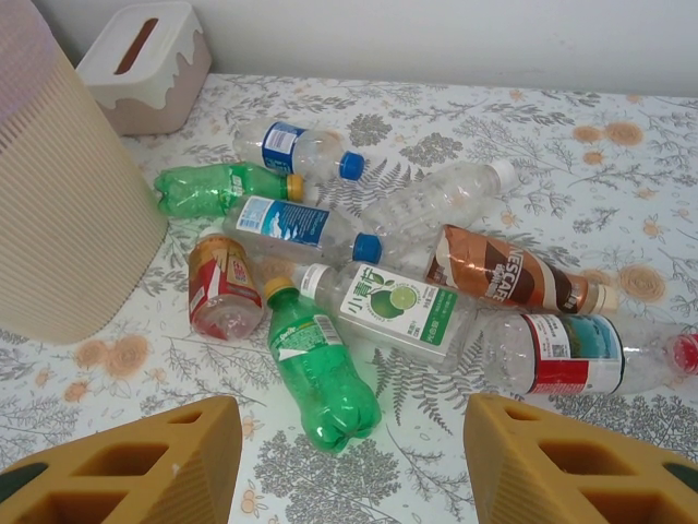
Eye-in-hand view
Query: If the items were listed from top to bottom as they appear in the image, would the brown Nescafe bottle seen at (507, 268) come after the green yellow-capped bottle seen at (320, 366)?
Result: No.
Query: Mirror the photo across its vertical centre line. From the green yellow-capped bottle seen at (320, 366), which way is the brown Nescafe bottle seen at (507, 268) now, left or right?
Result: Left.
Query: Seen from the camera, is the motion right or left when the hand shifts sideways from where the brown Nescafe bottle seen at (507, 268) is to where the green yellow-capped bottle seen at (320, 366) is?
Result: Left.
